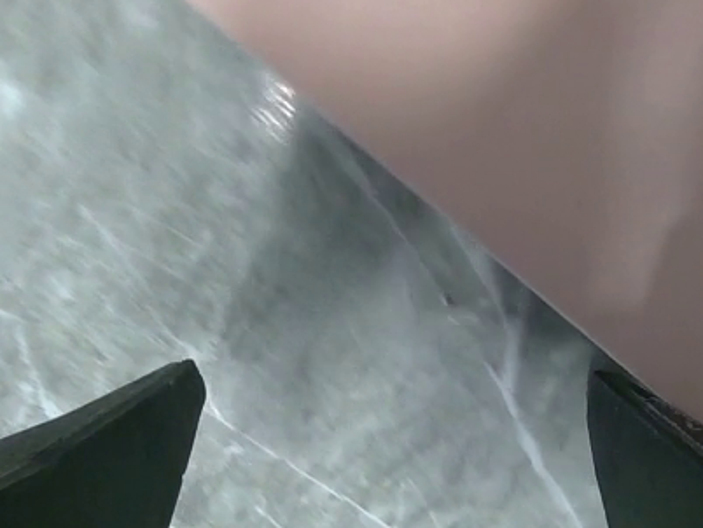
The distance between the camera and the spot at pixel column 273, row 193 comes out to 145mm.
From the spot at pixel column 611, row 345 to the spot at pixel column 609, row 212 it is 28mm.
By my estimate, the spot at pixel column 609, row 212 is 121mm from the camera.
The distance separating the spot at pixel column 598, row 60 and the spot at pixel column 464, row 231 is roughly 40mm.
Behind the spot at pixel column 611, row 345, at a greater camera distance, sits the spot at pixel column 194, row 221, by 23mm.
In the comparison between the spot at pixel column 464, row 231 and the spot at pixel column 598, row 60, the closer to the camera is the spot at pixel column 598, row 60.
From where the picture was taken, the spot at pixel column 499, row 112 is about 121mm away.
